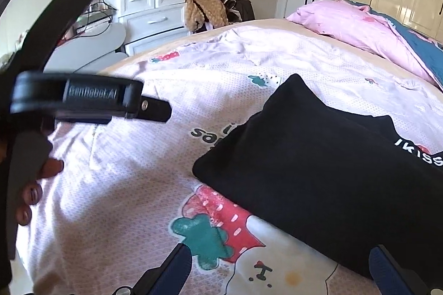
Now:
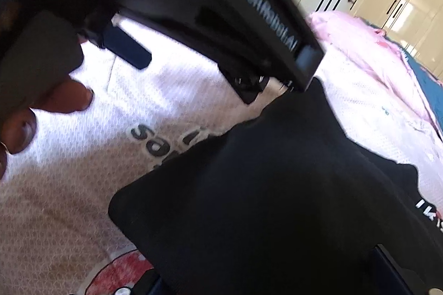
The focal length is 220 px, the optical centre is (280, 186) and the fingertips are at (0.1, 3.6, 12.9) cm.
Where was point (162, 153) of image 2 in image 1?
[212, 140]
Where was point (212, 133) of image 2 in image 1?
[239, 124]
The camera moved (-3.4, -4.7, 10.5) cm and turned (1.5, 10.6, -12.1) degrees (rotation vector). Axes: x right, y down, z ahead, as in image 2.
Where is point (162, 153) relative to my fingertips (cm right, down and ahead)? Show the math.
Match in image 1: (212, 140)
Lens distortion: significant, but it mostly cancels in the depth
Corrected for the turn = (212, 140) rotated by (-1.5, -10.6, 12.1) degrees = (177, 124)
Disparity in y = 124 - 153 = -29 px
Pixels from centre = 124 - 186 = -62 px
Depth = (focal length · move down - pixels from centre · move ahead) / disparity = (220 · (-4.7) - (-62) · 10.5) / (-29) = (-1034 - (-651)) / (-29) = -383 / (-29) = 13.2 cm
Right of the camera ≈ -8.0 cm
Down from the camera ≈ -2.2 cm
From the fingertips = (right, down, depth) - fingertips = (-8.0, -2.2, 13.2) - (0.1, 3.6, 12.9) = (-8.1, -5.8, 0.3) cm
Between the fingers? no
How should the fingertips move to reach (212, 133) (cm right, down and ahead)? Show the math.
Match in image 1: (239, 124)
Lens distortion: small
Corrected for the turn = (239, 124) rotated by (-1.5, -10.6, 12.1) degrees = (210, 115)
Disparity in y = 115 - 133 = -18 px
Pixels from centre = 115 - 186 = -71 px
Depth = (focal length · move down - pixels from centre · move ahead) / disparity = (220 · (-4.7) - (-71) · 10.5) / (-18) = (-1034 - (-745.5)) / (-18) = -288.5 / (-18) = 16.0 cm
Right of the camera ≈ -5.3 cm
Down from the camera ≈ -4.1 cm
From the fingertips = (right, down, depth) - fingertips = (-5.3, -4.1, 16.0) - (0.1, 3.6, 12.9) = (-5.4, -7.7, 3.1) cm
Between the fingers? no
